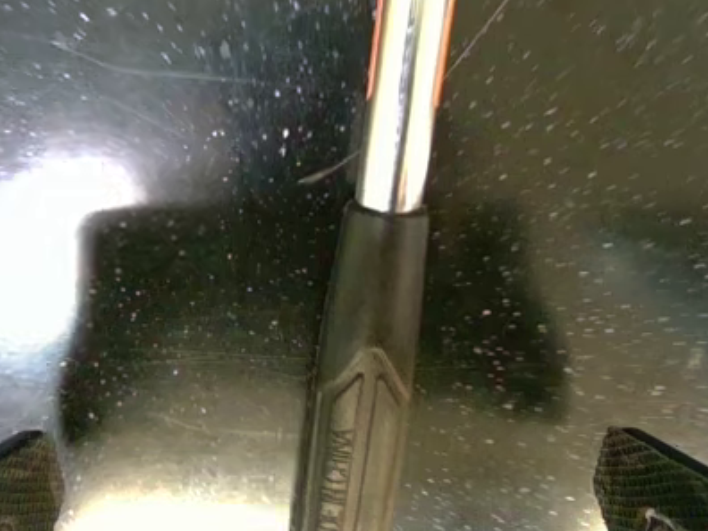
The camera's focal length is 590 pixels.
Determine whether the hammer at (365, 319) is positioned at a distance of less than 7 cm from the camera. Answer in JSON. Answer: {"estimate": false}
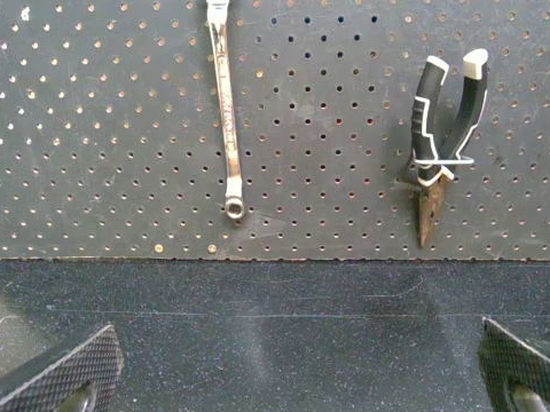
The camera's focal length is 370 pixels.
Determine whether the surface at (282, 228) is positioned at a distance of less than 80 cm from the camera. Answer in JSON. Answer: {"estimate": true}
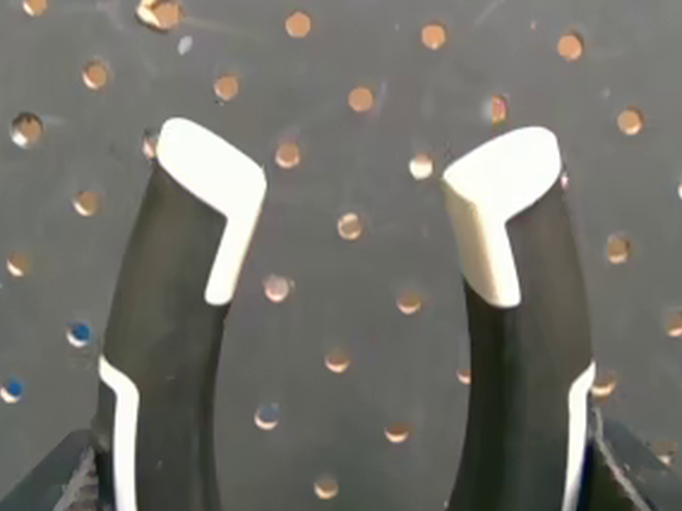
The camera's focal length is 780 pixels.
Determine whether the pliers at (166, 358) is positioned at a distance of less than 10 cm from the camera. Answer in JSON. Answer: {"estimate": true}
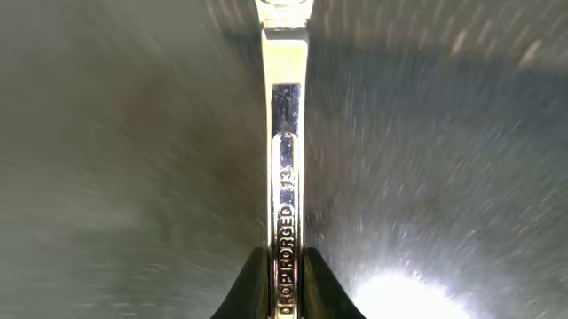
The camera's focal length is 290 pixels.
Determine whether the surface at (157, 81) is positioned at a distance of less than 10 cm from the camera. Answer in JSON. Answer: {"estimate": false}
